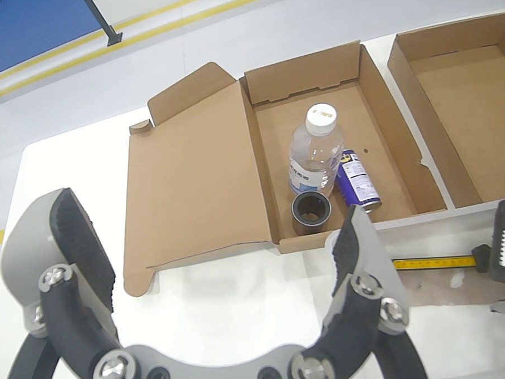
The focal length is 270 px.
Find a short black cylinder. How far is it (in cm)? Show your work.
Pixel: (311, 207)
Edge pixels: (309, 191), (313, 233)
Span in the image = sqrt((313 - 309)^2 + (233 - 191)^2) = 42 px
Physical span: about 5.6 cm
Distance = focal length * physical span / span in the image = 270 * 5.6 / 42 = 36.0 cm
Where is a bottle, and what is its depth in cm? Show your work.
Pixel: (316, 146)
Edge pixels: (291, 144), (341, 155)
Span in the image = sqrt((341 - 291)^2 + (155 - 144)^2) = 51 px
Physical span: about 5.7 cm
Distance = focal length * physical span / span in the image = 270 * 5.7 / 51 = 30.2 cm
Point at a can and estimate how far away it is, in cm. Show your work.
Pixel: (354, 183)
Edge pixels: (340, 190), (368, 175)
Span in the image = sqrt((368 - 340)^2 + (190 - 175)^2) = 32 px
Physical span: about 4.4 cm
Distance = focal length * physical span / span in the image = 270 * 4.4 / 32 = 37.1 cm
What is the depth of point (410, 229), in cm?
36.8
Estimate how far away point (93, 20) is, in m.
2.214
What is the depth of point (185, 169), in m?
0.477
